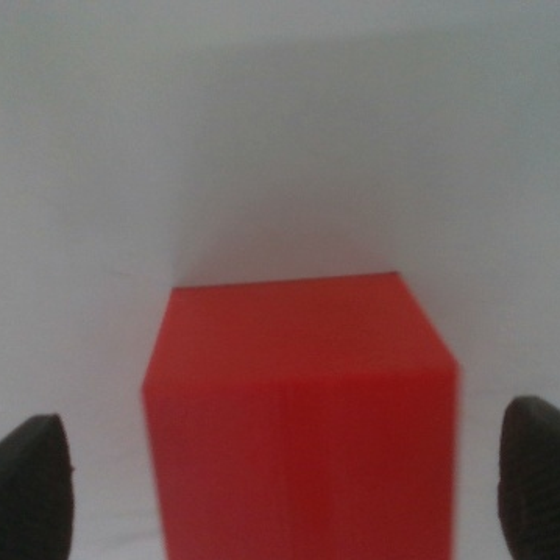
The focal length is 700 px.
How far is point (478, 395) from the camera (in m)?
0.171
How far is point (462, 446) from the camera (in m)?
0.175
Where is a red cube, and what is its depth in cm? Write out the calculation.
Location: (298, 389)
Edge pixels: (147, 417), (454, 417)
Apparent span = 454 - 147 = 307 px
Actual span: about 5.5 cm
Distance = focal length * actual span / apparent span = 700 * 5.5 / 307 = 12.5 cm
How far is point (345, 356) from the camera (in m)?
0.123
